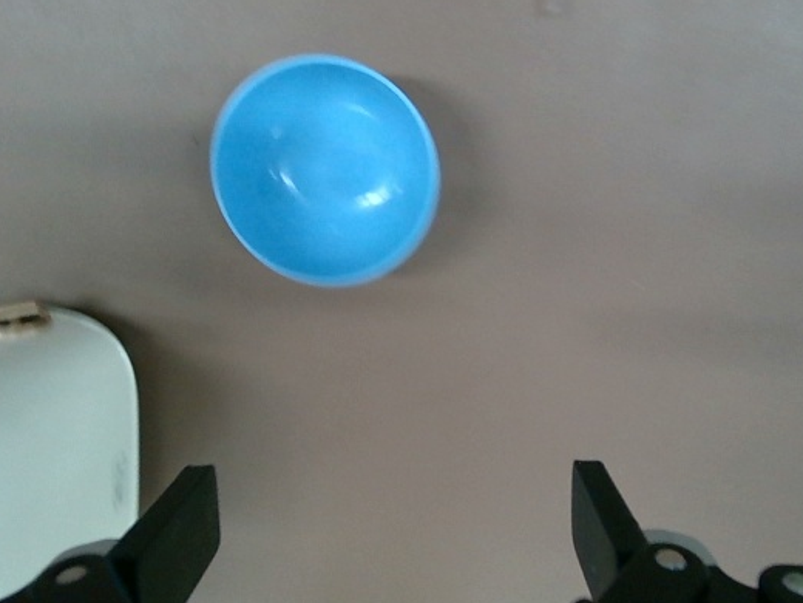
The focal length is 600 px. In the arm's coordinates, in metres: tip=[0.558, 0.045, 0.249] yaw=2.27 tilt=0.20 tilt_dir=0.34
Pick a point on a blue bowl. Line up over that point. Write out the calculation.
Blue bowl: at (326, 175)
Where the gripper would land: (447, 234)
Error right in the image ≈ -0.078 m
Error up in the image ≈ 0.044 m
Image right, in the arm's axes = (cos(yaw), sin(yaw)) = (cos(2.27), sin(2.27)) = (-0.644, 0.765)
Image up, in the arm's axes = (-sin(yaw), cos(yaw)) = (-0.765, -0.644)
Move = error right · image right + error up · image up = -0.078 · (-0.644, 0.765) + 0.044 · (-0.765, -0.644) = (0.017, -0.088) m
Target = tip + move = (0.558, 0.045) + (0.017, -0.088) = (0.575, -0.043) m
Length of the move = √(0.017² + (-0.088)²) = 0.090 m
Already lined up (within 0.02 m)? 0.090 ≥ 0.02, so no
